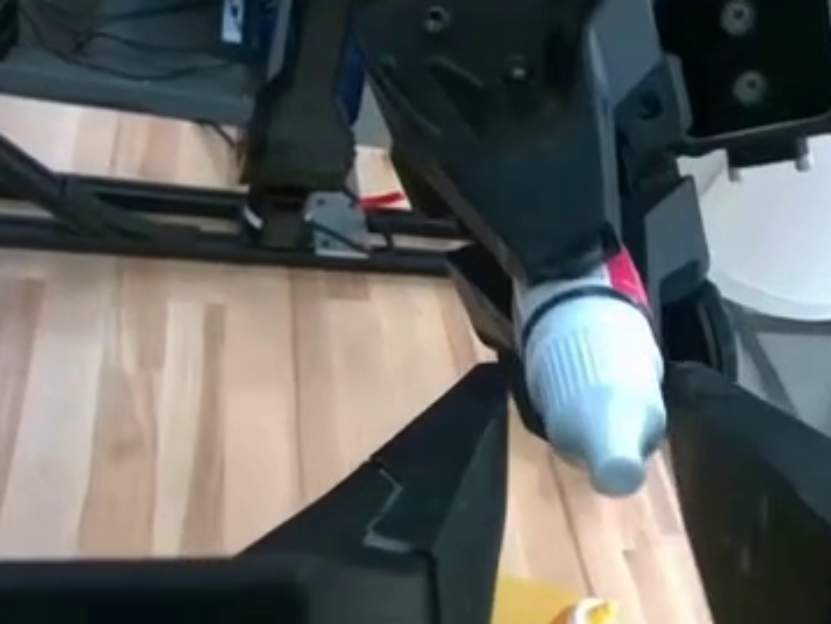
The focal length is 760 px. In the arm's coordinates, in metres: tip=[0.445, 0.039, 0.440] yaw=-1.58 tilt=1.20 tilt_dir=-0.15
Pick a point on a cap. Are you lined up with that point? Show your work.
Cap: pixel (597, 401)
Going straight down, the gripper lands at: (603, 401)
Offset right in the picture ≈ -0.009 m
Offset up in the picture ≈ -0.014 m
Picture right, in the arm's axes = (cos(yaw), sin(yaw)) = (cos(-1.58), sin(-1.58)) = (-0.009, -1.000)
Picture up, in the arm's axes = (-sin(yaw), cos(yaw)) = (1.000, -0.009)
Move = offset right * picture right + offset up * picture up = -0.009 * (-0.009, -1.000) + (-0.014) * (1.000, -0.009) = (-0.014, 0.009) m
Goal = tip + move = (0.445, 0.039) + (-0.014, 0.009) = (0.431, 0.048) m
Distance to move = sqrt((-0.014)^2 + 0.009^2) = 0.017 m
Lined up (within 0.02 m)? 0.017 < 0.02, so yes
